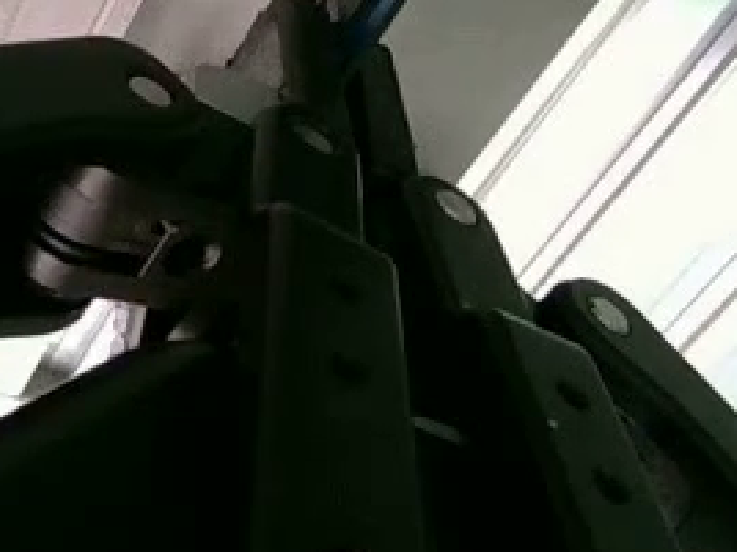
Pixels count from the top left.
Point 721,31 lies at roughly 20.7 cm from the camera.
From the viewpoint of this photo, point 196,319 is 10.3 cm away.
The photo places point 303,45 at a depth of 15.1 cm.
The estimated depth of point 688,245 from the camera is 23.8 cm.
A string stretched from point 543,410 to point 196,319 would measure 3.2 cm.
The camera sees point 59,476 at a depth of 7.3 cm.
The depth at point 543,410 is 9.6 cm.
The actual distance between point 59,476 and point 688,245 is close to 18.7 cm.
